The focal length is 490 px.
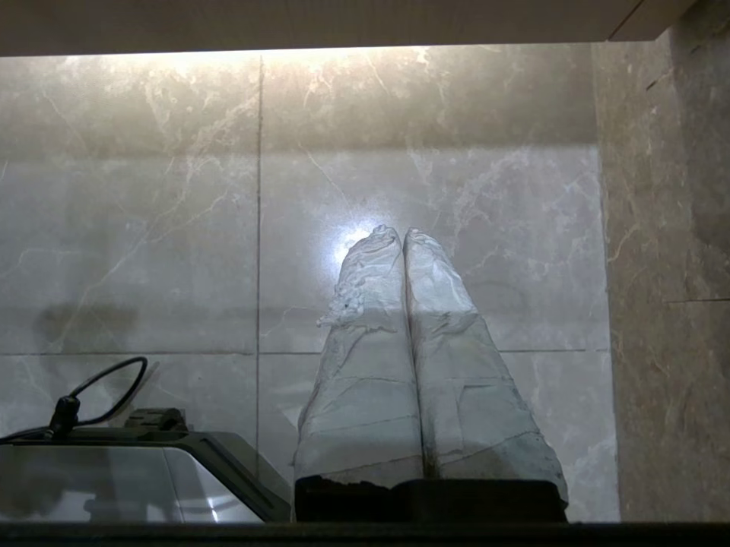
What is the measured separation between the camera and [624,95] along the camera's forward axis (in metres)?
0.747

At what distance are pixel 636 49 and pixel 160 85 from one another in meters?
0.767

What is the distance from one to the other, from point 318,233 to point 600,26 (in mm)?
492

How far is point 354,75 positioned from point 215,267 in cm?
41.0

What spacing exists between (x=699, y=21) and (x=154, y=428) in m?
0.846

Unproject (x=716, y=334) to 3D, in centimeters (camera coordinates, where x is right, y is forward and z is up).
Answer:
(40.7, 56.6, -7.1)

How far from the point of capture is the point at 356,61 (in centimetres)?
85.6

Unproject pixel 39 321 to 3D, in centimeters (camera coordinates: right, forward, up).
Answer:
(-55.5, 81.8, -8.2)

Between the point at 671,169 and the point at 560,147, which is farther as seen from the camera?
the point at 560,147

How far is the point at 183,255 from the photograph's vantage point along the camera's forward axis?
82.6cm

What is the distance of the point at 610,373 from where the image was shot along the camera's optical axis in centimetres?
80.0

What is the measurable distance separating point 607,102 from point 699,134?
248 mm

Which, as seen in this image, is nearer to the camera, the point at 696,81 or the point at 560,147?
the point at 696,81

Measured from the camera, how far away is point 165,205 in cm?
83.5

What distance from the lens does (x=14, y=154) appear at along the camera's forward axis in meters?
0.846

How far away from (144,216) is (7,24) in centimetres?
33.4

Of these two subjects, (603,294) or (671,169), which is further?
(603,294)

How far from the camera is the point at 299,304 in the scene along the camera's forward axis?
32.13 inches

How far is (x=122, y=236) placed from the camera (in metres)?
0.830

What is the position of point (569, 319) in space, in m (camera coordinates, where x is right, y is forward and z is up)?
(0.336, 0.808, -0.076)

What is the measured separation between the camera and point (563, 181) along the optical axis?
32.72 inches
